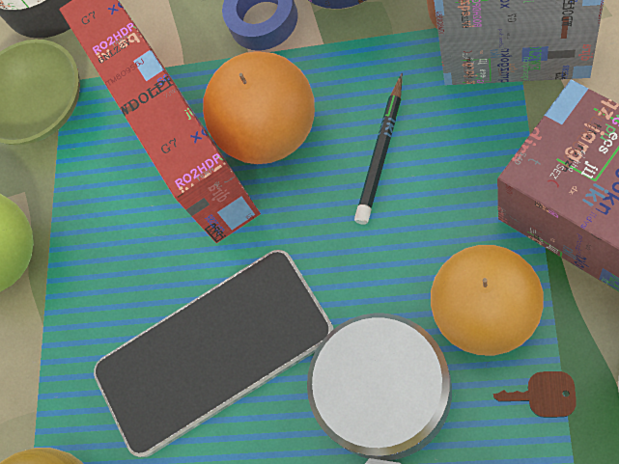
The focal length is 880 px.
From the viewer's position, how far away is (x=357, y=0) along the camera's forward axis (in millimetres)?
641

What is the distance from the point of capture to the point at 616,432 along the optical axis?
1.678ft

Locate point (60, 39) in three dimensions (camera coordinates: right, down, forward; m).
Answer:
(-0.199, -0.154, 0.698)

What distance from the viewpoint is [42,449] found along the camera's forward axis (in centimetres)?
53.2

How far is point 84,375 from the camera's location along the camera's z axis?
593 mm

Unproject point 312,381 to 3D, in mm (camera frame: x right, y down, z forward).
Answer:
(2, 89, 523)

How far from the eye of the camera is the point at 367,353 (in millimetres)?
522

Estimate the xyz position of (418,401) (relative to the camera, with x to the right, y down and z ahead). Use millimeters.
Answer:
(63, 98, 506)

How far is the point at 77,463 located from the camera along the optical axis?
0.531 m

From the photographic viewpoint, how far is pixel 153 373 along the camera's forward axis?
0.574 metres

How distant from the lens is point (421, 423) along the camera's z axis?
1.644 feet

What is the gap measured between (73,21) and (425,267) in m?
0.288

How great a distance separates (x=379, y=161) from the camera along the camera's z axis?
593mm
